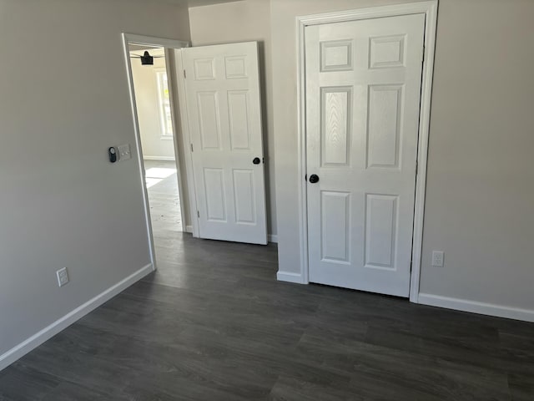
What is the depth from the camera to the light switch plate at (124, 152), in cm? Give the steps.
Opposite edges: (123, 144), (125, 160)
Actual span across the line of sight ≈ 13.3 cm
Apparent span = √((125 - 123)² + (160 - 144)²) = 16 px
Focal length ≈ 390 px
Distance from the camera = focal length × actual span / apparent span = 390 × 13.3 / 16 = 324.2 cm
